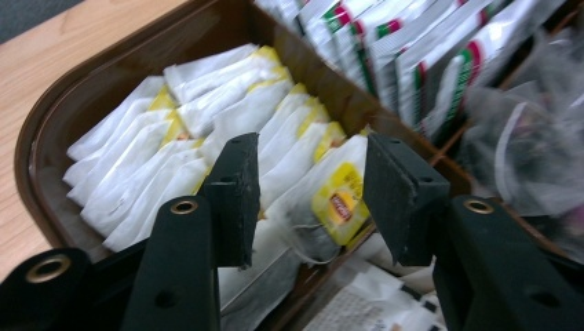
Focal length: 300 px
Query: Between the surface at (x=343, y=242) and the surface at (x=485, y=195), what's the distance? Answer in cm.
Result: approx. 5.8 cm
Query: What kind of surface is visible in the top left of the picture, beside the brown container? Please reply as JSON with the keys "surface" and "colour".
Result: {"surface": "tabletop", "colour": "light brown"}
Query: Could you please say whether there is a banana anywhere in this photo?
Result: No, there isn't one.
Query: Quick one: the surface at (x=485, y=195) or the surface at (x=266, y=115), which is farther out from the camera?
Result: the surface at (x=266, y=115)
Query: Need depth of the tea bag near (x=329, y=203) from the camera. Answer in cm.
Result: approx. 13.1 cm
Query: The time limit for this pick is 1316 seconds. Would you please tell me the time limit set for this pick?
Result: The time limit for this pick is 1316 seconds.
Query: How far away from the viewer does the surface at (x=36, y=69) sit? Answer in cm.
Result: approx. 19.8 cm
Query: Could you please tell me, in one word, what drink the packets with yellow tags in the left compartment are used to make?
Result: Tea
